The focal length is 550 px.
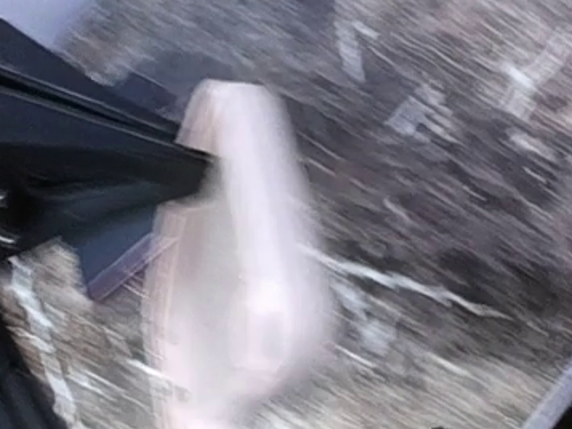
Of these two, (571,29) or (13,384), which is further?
(13,384)

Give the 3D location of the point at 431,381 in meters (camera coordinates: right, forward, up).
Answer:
(0.074, 0.264, -0.085)

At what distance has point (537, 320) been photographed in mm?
251

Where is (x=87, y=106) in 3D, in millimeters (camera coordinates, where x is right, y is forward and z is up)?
(-51, 134, 28)

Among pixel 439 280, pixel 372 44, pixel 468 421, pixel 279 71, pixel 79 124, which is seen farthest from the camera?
pixel 279 71

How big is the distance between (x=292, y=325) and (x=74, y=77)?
84 millimetres

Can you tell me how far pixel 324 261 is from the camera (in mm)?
320

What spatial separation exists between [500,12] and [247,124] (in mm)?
273

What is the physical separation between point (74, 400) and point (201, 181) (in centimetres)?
28.8

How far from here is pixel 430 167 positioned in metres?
0.311

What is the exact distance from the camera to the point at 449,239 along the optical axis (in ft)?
0.950

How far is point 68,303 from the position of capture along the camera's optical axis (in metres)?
0.403

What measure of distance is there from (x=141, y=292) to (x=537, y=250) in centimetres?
25.7

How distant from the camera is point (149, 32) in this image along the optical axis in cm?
49.3

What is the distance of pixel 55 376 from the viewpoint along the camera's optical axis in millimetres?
380

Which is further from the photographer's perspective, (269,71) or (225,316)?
(269,71)

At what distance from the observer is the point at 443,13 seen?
1.139ft

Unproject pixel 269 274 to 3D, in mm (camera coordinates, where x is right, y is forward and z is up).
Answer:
(-3, 120, -13)

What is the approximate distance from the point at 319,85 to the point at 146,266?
0.575 feet

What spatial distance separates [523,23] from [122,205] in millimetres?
285

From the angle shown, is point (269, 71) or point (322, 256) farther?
point (269, 71)

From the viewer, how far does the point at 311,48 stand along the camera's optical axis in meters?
0.388

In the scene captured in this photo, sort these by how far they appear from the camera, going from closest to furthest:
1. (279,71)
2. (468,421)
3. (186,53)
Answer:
(468,421)
(279,71)
(186,53)
